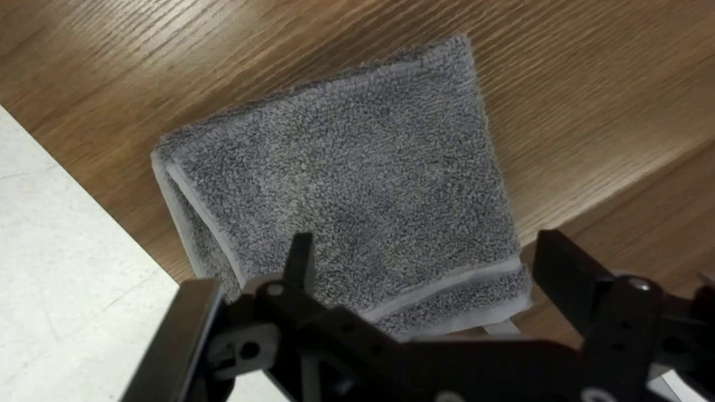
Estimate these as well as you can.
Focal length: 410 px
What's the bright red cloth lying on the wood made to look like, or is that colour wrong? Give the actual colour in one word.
Grey
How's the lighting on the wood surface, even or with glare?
Some glare on the wood
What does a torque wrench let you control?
How tightly a fastener is turned
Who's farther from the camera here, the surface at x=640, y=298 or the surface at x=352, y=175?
The surface at x=352, y=175.
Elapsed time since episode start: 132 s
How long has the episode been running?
The episode has been running for 132 s.
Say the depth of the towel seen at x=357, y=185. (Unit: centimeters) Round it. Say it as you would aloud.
Twenty-four centimetres.
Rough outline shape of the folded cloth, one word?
Square
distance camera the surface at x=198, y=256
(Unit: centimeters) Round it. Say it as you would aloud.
Twenty-five centimetres.
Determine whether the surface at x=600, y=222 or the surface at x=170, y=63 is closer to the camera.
The surface at x=170, y=63.
